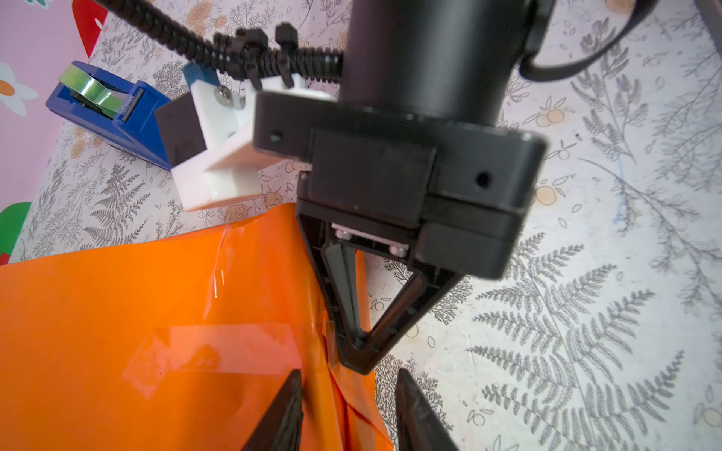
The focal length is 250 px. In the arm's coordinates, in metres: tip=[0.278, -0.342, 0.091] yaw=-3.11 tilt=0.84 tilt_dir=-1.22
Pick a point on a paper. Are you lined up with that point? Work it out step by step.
Paper: pixel (117, 312)
Where the gripper would land if lowered vertically: (366, 371)
Gap right in the image ≈ -0.124 m
Gap up in the image ≈ 0.025 m
Image right, in the arm's axes = (cos(yaw), sin(yaw)) = (cos(-3.11), sin(-3.11)) = (-1.000, -0.032)
Image up, in the arm's axes = (-sin(yaw), cos(yaw)) = (0.032, -1.000)
Move = gap right × image right + gap up × image up = -0.124 × (-1.000, -0.032) + 0.025 × (0.032, -1.000) = (0.125, -0.021) m
Goal = tip + move = (0.278, -0.342) + (0.125, -0.021) = (0.403, -0.363) m
Distance to move = √(0.125² + (-0.021)²) = 0.127 m
Lined up (within 0.02 m)? 0.127 ≥ 0.02, so no
